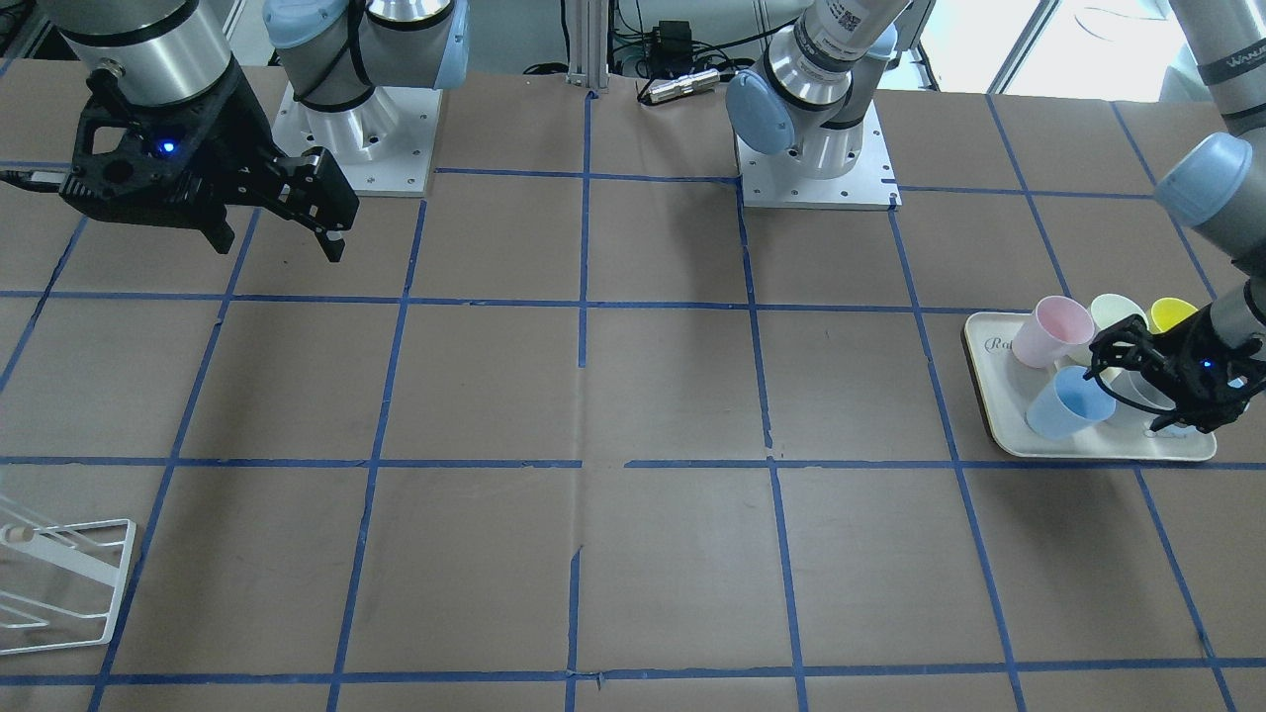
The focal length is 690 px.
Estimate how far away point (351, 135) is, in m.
1.036
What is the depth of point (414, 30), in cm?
88.5
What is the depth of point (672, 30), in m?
2.268
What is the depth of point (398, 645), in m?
0.740
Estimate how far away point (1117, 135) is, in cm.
119.8
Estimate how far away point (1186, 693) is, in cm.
75.3
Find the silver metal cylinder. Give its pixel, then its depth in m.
(682, 85), 1.178 m
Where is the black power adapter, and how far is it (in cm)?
(672, 39), 226.8 cm
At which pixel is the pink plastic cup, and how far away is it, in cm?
(1057, 325), 93.5 cm
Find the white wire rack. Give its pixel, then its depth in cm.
(100, 551), 76.8 cm
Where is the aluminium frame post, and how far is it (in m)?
(587, 66), 1.158 m
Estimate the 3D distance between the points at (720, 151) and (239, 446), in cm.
82.3
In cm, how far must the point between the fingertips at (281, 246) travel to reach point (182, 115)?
16.2
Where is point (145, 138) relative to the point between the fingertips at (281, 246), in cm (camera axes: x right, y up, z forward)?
1.0, 3.4, -17.0
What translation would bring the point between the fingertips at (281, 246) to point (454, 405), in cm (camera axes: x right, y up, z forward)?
5.7, -15.1, 32.2
